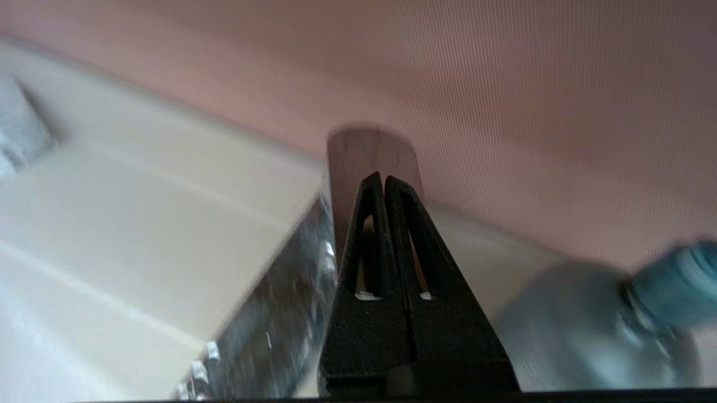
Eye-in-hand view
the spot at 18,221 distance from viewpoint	29.2 cm
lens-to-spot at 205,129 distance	27.8 cm
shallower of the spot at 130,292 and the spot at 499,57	the spot at 499,57
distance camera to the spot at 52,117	35.4 cm
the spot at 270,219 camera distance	31.8 cm
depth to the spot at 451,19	17.0 cm
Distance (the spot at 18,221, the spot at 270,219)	20.2 cm
